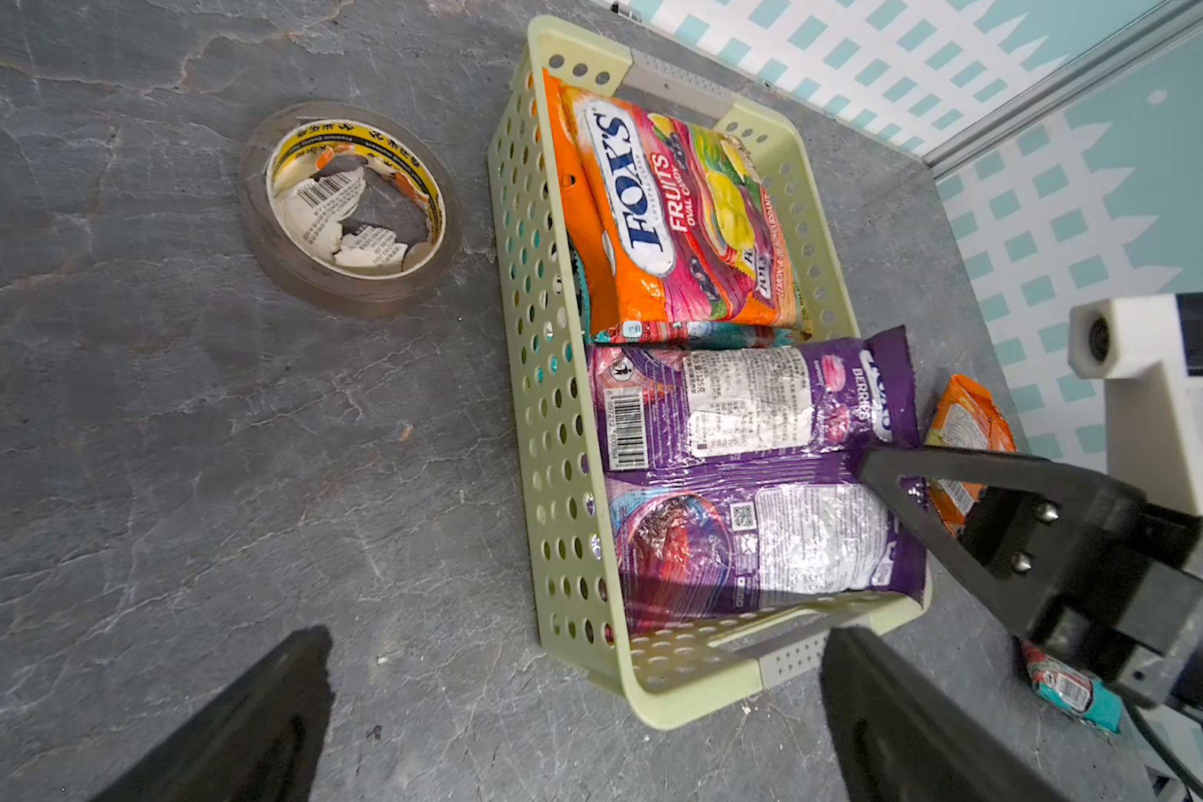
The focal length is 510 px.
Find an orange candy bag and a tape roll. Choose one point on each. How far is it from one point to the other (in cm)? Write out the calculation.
Orange candy bag: pixel (667, 206), depth ≈ 26.2 cm
Tape roll: pixel (312, 127), depth ≈ 24.6 cm
Gap in the image plane ≈ 17.7 cm
Depth gap = 26.2 - 24.6 = 1.6 cm
Distance = √(gap in the image plane² + depth gap²) = √(17.7² + 1.6²) = 17.8 cm
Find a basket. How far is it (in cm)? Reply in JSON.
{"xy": [688, 670], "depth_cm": 19.8}
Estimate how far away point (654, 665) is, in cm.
20.8
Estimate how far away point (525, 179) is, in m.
0.26
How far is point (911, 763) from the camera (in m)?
0.07
